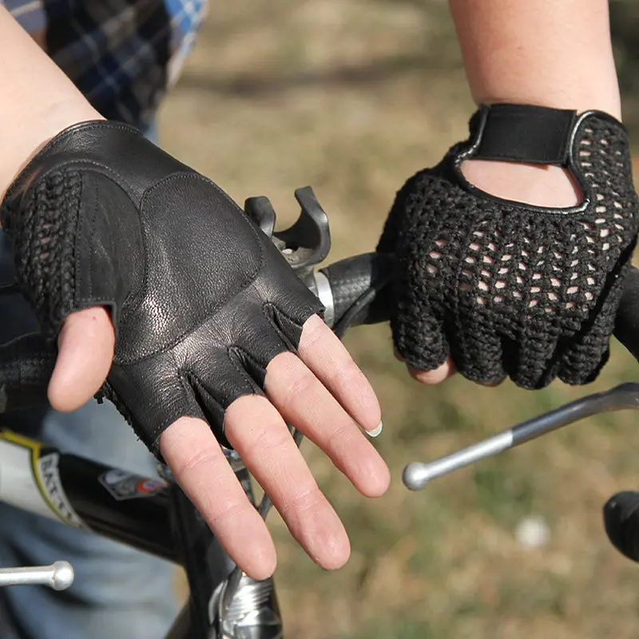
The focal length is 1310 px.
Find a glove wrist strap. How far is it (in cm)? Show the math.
Location: (524, 134)
Opposite edges: (479, 132), (618, 123)
Size in the image = √((618 - 479)² + (132 - 123)²) = 139 px
Physical size ≈ 6.4 cm
Depth = focal length × physical size / size in the image = 1310 × 6.4 / 139 = 60.3 cm
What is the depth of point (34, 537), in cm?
83.7
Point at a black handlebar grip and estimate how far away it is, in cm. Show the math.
Location: (362, 287)
Opposite edges: (355, 325), (367, 253)
Size in the image = √((367 - 355)² + (325 - 253)²) = 73 px
Physical size ≈ 3.3 cm
Depth = focal length × physical size / size in the image = 1310 × 3.3 / 73 = 59.2 cm
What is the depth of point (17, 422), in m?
0.802
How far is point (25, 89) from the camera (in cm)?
57.9
